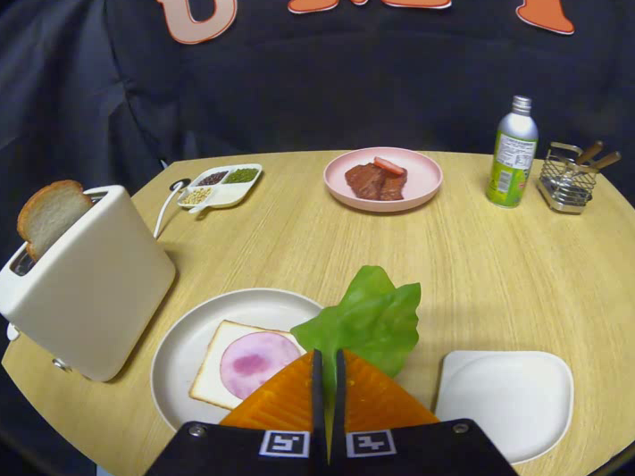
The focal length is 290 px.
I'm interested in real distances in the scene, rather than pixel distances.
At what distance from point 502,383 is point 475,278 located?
0.152 metres

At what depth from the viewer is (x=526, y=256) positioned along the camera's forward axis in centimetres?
31.6

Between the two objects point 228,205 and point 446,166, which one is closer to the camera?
point 228,205

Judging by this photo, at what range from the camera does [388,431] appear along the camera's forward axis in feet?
0.213

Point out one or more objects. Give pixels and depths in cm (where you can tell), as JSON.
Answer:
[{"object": "lettuce leaf", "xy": [371, 317]}, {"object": "white toaster", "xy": [95, 286], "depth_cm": 22.6}, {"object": "white tray", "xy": [510, 397], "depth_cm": 17.3}, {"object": "round wooden table", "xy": [510, 277], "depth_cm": 29.5}, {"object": "round white plate", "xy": [179, 348], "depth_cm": 26.0}, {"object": "wire holder", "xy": [568, 180]}]

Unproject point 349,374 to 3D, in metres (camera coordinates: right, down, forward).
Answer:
(0.013, 0.068, 0.113)

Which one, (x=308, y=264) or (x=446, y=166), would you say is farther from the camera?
(x=446, y=166)

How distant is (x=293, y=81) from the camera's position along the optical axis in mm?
640

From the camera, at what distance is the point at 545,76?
0.404 m

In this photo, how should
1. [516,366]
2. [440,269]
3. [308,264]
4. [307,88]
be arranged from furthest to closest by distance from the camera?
[307,88]
[308,264]
[440,269]
[516,366]

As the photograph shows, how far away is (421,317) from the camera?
27.7 centimetres

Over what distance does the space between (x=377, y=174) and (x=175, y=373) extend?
1.398 feet

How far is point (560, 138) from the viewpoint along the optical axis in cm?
49.6

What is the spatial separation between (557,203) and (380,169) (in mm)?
319

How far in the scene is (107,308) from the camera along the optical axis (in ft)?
0.786

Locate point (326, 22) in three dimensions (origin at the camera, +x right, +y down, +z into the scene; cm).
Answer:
(1.3, -56.1, 49.0)

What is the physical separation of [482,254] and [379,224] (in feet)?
0.507

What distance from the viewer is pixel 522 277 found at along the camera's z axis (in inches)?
11.43
